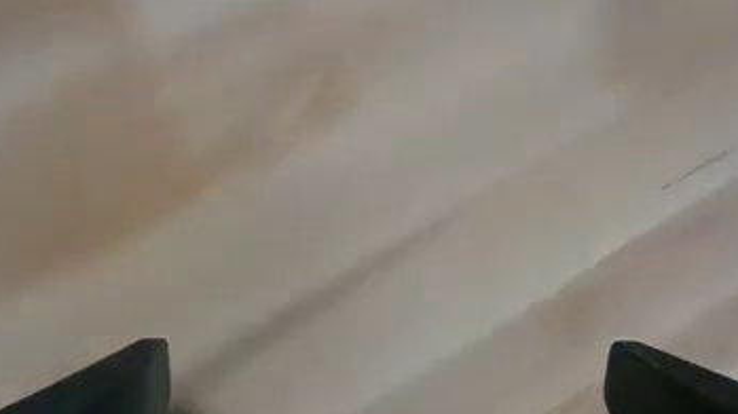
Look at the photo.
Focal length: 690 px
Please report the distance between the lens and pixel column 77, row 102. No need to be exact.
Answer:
19 centimetres
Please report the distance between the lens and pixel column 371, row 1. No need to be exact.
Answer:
22 centimetres
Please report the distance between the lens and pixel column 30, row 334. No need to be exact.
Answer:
20 centimetres
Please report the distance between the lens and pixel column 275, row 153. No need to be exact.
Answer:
22 centimetres
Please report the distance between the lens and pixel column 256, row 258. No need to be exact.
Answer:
22 centimetres
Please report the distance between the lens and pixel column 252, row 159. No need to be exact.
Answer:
21 centimetres
